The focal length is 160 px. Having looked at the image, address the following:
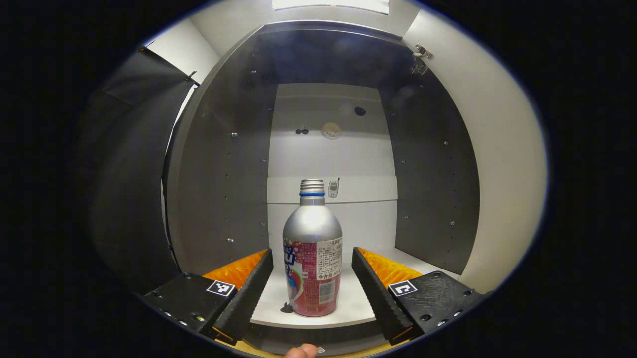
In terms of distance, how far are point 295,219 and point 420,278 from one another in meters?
0.122

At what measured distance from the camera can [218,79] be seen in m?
0.129

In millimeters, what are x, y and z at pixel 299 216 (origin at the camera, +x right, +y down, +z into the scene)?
(-17, 38, 147)

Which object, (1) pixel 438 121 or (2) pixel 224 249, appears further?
(1) pixel 438 121

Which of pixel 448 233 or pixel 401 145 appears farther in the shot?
pixel 401 145

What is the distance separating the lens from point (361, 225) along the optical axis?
15.32 inches

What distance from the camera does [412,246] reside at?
0.998 ft

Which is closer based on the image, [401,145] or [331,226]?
[331,226]

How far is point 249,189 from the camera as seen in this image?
0.267 m

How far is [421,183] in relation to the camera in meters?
0.297

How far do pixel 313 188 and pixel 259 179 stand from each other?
0.206m

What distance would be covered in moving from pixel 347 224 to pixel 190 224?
0.349 meters

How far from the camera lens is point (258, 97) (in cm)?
28.0

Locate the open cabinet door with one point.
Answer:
(497, 149)

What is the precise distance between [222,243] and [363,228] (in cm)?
33.7

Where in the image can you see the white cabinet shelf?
[356,303]

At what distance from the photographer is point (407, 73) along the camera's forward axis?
26.2 centimetres

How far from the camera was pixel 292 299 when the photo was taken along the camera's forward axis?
13.2cm

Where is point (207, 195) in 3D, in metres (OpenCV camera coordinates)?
(-0.118, 0.018, 0.141)
